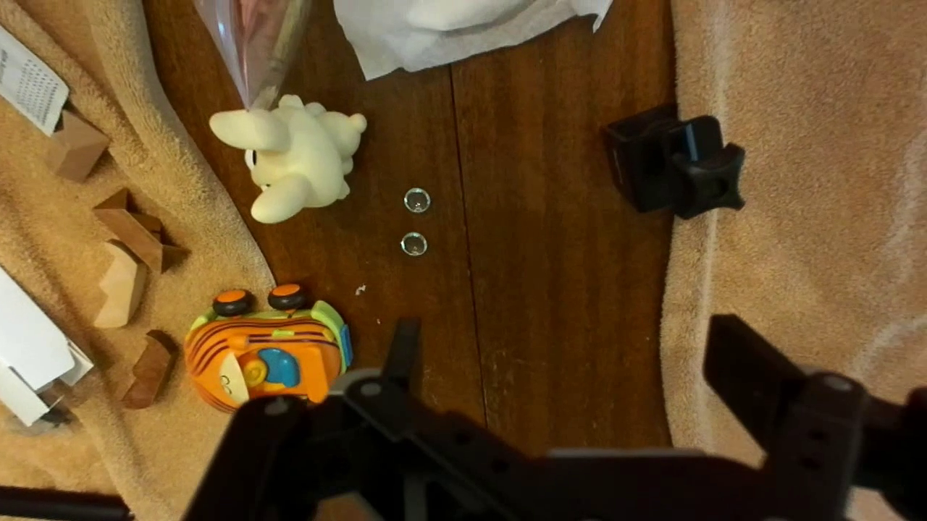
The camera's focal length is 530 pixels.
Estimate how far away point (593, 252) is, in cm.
40.7
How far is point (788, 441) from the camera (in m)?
0.090
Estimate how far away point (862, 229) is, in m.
0.390
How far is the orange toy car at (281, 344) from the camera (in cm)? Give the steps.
Physical span ≈ 11.8 cm
Endpoints: (184, 355), (349, 338)
Apparent span = sqrt((349 - 184)^2 + (355 - 338)^2) = 166 px
Depth = focal length * physical span / apparent span = 530 * 11.8 / 166 = 37.7 cm
